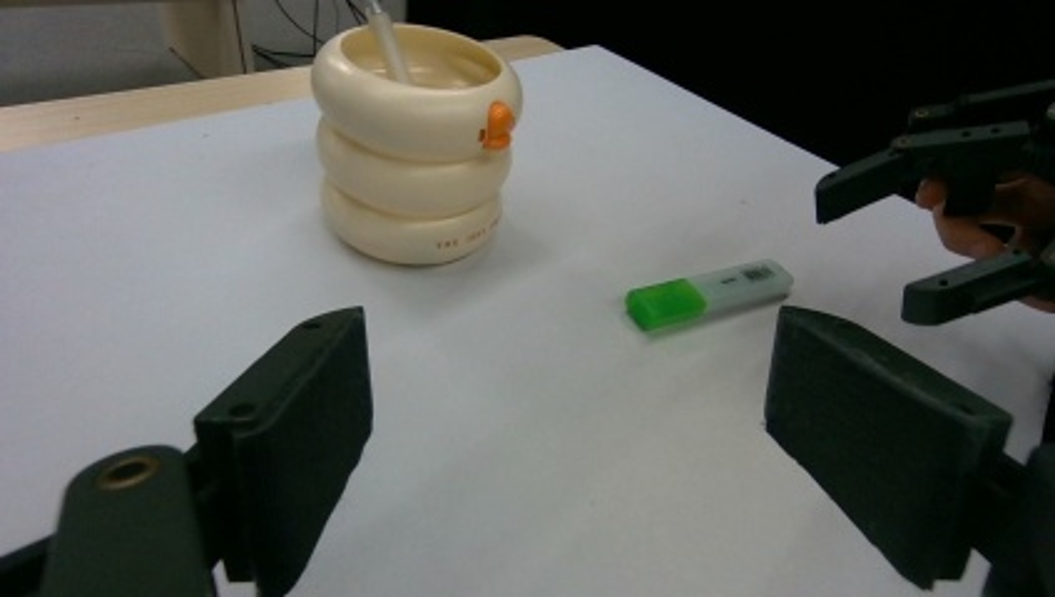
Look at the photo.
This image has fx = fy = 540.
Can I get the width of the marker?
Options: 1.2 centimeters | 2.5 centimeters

2.5 centimeters

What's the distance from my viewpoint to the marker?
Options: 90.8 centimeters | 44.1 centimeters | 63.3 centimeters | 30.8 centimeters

30.8 centimeters

